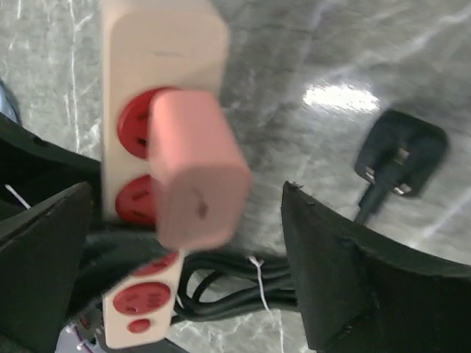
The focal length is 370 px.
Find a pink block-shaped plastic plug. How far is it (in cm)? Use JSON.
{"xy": [195, 181], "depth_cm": 11.3}
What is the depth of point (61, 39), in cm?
31.8
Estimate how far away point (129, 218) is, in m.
0.177
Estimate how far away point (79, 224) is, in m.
0.134
